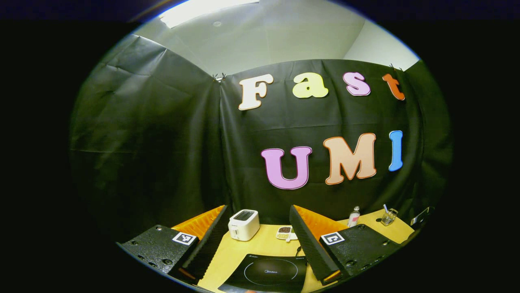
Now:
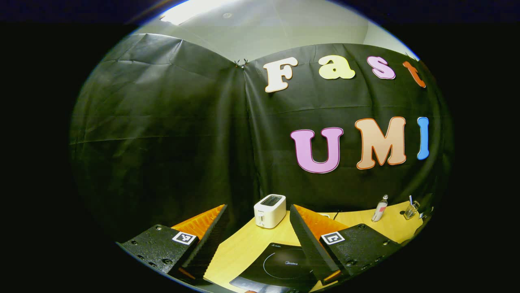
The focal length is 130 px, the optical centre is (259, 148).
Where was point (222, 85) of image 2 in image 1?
[197, 100]
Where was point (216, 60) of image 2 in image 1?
[194, 73]
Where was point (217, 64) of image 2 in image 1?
[195, 78]
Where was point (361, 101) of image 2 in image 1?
[331, 120]
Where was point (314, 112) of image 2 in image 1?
[285, 131]
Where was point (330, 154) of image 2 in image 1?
[300, 171]
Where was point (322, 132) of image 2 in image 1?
[292, 151]
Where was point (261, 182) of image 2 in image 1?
[233, 198]
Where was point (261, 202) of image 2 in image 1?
[234, 217]
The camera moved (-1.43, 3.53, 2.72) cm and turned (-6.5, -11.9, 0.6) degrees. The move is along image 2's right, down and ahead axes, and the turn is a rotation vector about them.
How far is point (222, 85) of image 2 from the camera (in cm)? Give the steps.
Same point in image 1: (197, 100)
Lens distortion: too large to triangulate
Depth by eye ~ 79.7 cm
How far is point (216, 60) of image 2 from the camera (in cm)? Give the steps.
Same point in image 1: (194, 73)
Lens distortion: too large to triangulate
Depth by eye ~ 76.2 cm
